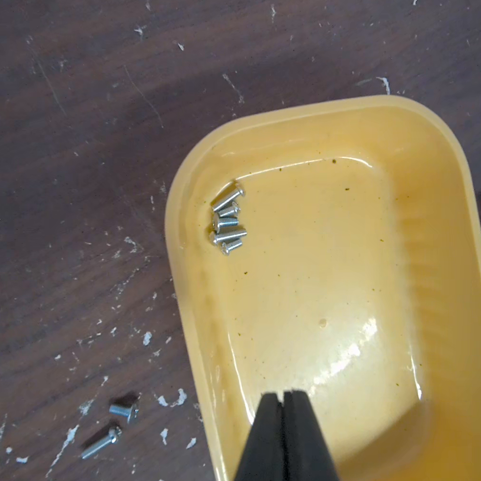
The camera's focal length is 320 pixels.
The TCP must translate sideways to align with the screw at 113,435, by 9.9 cm left.
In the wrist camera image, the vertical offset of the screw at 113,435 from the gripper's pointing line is 10.5 cm down.
